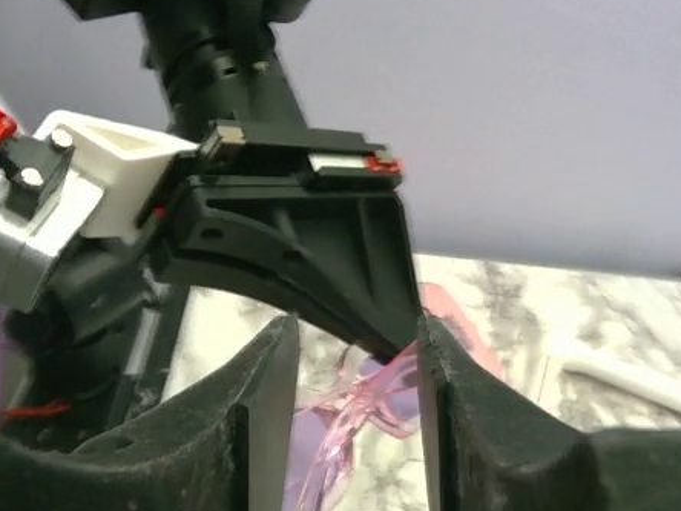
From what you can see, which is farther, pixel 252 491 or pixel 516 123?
pixel 516 123

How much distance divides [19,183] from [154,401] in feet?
1.196

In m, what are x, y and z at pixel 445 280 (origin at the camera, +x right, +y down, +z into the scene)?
(0.123, 0.029, 0.698)

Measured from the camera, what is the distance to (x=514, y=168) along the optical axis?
74.5 cm

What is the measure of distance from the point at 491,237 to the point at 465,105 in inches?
7.80

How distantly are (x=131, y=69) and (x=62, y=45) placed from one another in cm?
6.9

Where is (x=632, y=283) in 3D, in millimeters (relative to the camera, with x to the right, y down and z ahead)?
(373, 35, 740)

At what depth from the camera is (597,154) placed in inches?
29.09

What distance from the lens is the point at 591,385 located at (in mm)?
587

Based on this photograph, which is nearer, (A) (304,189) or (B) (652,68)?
(A) (304,189)

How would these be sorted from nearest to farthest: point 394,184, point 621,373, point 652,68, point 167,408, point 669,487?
point 669,487 < point 167,408 < point 394,184 < point 621,373 < point 652,68

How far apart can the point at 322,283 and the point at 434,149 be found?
52.1 centimetres

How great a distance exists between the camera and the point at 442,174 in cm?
74.6

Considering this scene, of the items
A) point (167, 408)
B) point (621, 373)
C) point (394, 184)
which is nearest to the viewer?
point (167, 408)

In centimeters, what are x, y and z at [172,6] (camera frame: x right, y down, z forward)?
(-7.2, -10.6, 26.1)

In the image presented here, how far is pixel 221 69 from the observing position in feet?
0.830

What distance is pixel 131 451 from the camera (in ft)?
0.234

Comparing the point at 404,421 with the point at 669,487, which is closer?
the point at 669,487

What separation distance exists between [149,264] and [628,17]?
2.036ft

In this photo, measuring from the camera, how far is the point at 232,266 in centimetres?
23.8

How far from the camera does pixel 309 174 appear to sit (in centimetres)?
24.0

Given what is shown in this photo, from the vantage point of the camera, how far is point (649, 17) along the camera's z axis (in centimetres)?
64.0
